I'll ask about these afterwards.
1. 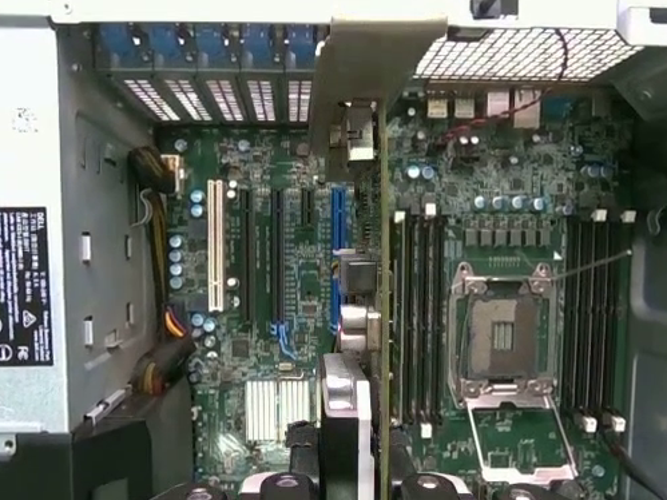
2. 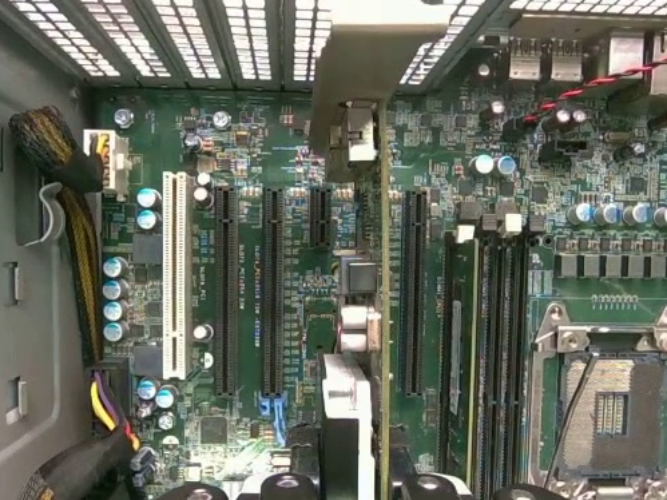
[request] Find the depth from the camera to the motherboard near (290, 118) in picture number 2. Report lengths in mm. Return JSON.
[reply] {"estimate_mm": 233}
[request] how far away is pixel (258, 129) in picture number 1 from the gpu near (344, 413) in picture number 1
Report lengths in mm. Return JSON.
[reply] {"estimate_mm": 271}
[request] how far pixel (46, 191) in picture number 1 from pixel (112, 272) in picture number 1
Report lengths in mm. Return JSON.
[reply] {"estimate_mm": 70}
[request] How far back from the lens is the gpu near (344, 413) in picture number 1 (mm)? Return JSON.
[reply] {"estimate_mm": 120}
